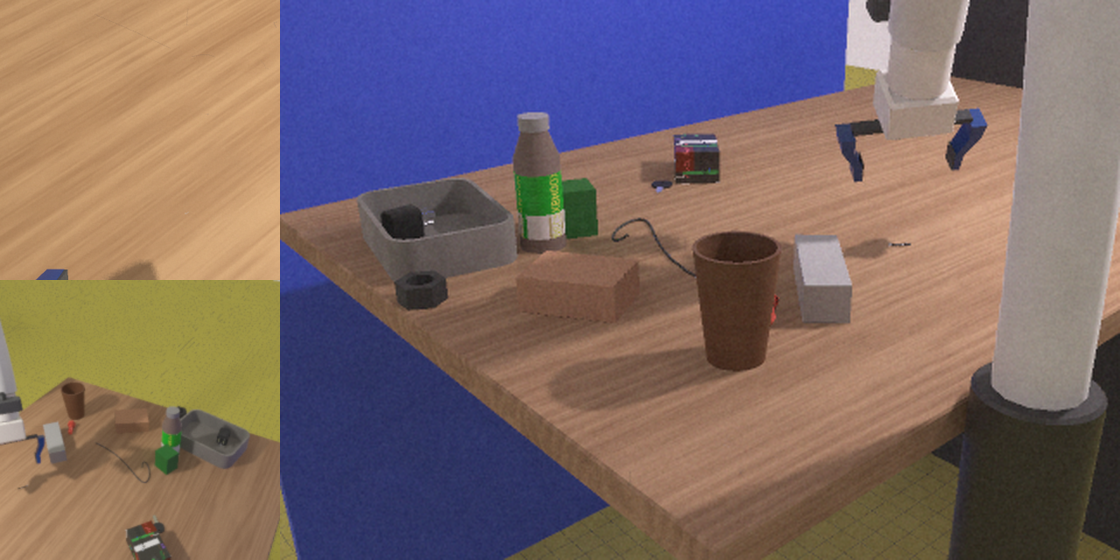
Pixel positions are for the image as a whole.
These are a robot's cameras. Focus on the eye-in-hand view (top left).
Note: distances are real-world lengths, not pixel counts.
- Euclidean distance pixel (234, 277) to pixel (178, 70): 15 centimetres
- spatial distance pixel (161, 156) to pixel (5, 189): 10 centimetres
- pixel (178, 70) depth estimate: 26 centimetres
- est. distance pixel (122, 185) to pixel (139, 61): 9 centimetres
- depth to pixel (5, 189): 23 centimetres
- viewer distance to pixel (161, 156): 24 centimetres
- pixel (122, 185) distance from viewpoint: 23 centimetres
